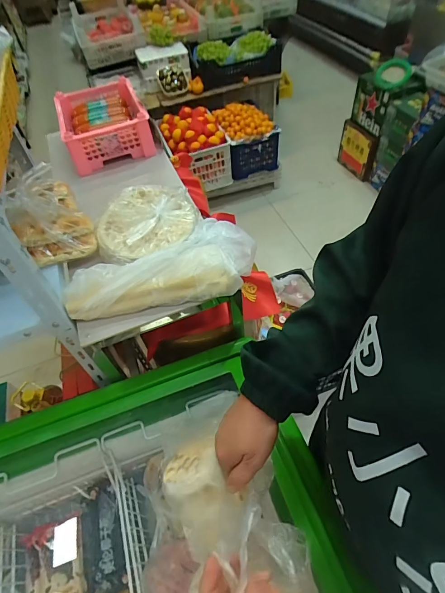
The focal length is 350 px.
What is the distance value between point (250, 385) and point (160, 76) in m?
1.854

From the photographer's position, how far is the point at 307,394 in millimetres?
388

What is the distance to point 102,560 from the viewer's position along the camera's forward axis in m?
0.699

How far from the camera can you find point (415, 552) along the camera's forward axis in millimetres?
210

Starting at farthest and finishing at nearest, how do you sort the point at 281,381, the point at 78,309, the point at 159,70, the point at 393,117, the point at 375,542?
the point at 393,117
the point at 159,70
the point at 78,309
the point at 281,381
the point at 375,542

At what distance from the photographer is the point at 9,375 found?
5.010 feet

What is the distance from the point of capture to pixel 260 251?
5.843 feet

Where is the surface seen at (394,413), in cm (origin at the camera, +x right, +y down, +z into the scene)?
(11.3, 7.7, 22.9)

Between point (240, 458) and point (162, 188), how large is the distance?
1.765 feet

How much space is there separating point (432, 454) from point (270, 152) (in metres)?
2.032

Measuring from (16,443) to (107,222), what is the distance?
455 mm

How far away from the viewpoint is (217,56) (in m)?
1.832

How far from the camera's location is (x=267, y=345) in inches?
16.06

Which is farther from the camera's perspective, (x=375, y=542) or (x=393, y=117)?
(x=393, y=117)

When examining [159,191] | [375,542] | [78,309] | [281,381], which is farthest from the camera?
[159,191]

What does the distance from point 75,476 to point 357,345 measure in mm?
702

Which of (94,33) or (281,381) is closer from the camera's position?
(281,381)

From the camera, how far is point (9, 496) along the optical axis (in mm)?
695

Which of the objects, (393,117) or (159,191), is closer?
(159,191)

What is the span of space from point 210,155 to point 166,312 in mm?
1409

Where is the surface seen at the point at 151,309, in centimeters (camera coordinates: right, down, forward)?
(-12.5, 2.3, 60.9)

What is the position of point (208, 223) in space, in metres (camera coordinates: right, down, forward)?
(-0.029, -0.147, 0.701)

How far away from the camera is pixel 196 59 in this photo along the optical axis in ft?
5.559
